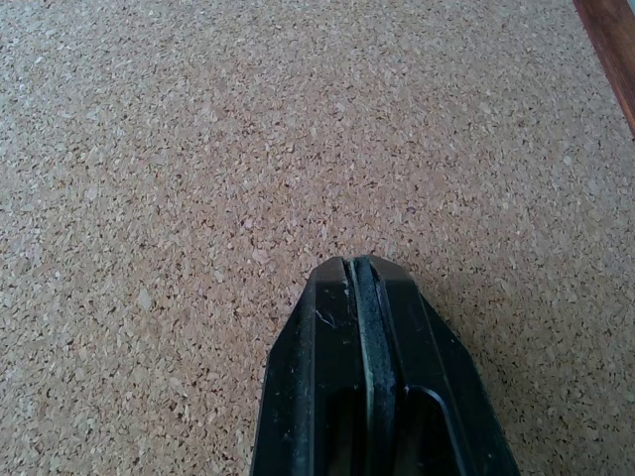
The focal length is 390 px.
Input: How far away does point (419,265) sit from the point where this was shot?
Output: Around 10.9 cm.
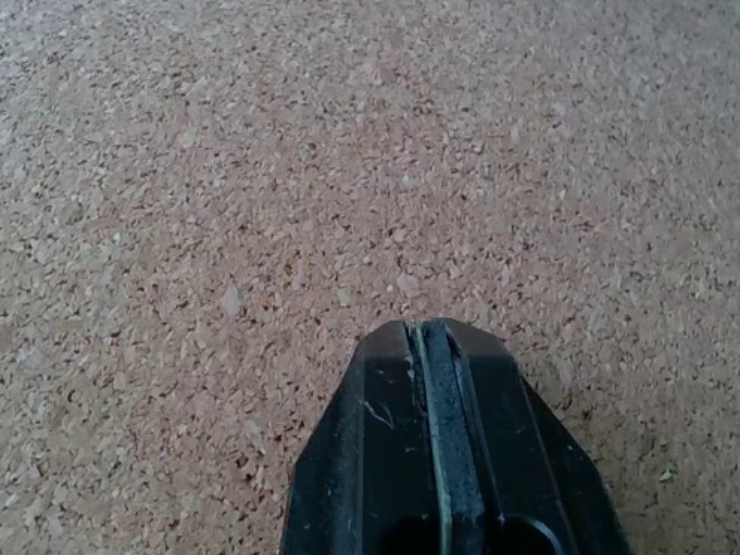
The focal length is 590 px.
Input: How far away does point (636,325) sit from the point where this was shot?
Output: Around 11.2 cm.
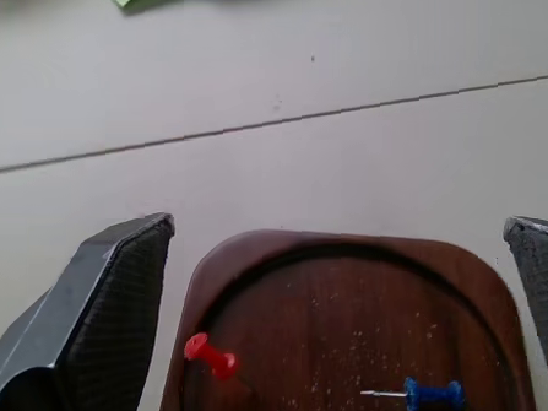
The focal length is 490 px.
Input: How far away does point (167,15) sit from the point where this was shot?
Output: Around 23.8 cm.
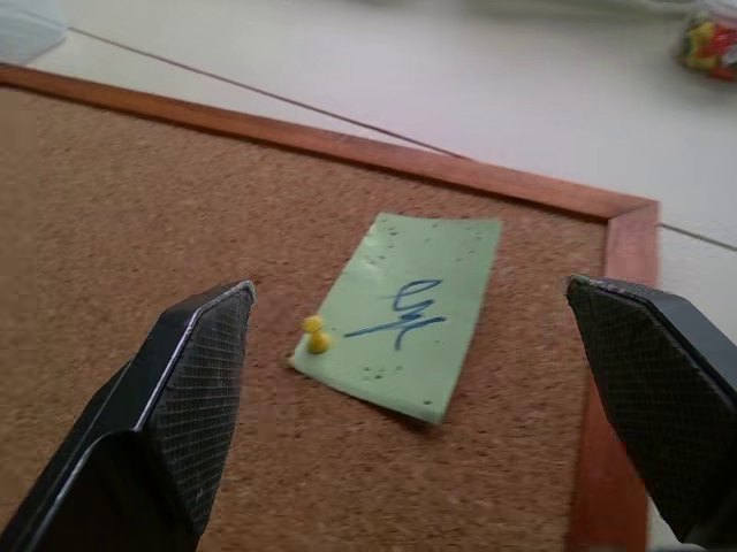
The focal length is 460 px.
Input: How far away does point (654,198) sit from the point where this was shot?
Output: Around 19.6 cm.
